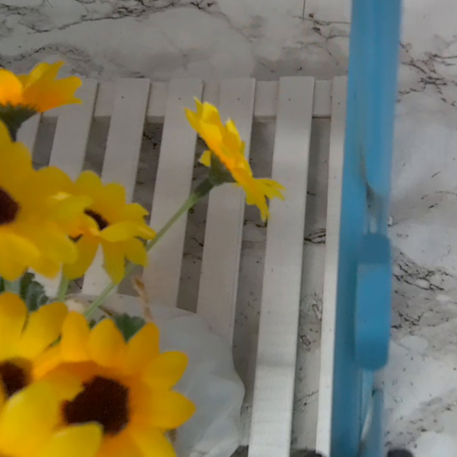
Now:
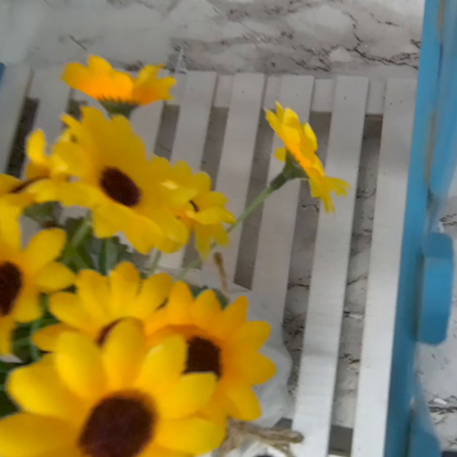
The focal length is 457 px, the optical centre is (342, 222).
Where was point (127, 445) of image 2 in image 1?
moved
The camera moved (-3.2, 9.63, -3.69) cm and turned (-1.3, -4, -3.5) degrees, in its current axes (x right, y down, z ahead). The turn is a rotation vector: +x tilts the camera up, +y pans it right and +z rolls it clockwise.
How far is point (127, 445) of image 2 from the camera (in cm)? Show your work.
Same point in image 1: it moved, so can't triangulate
Depth by eye ≈ 8.6 cm
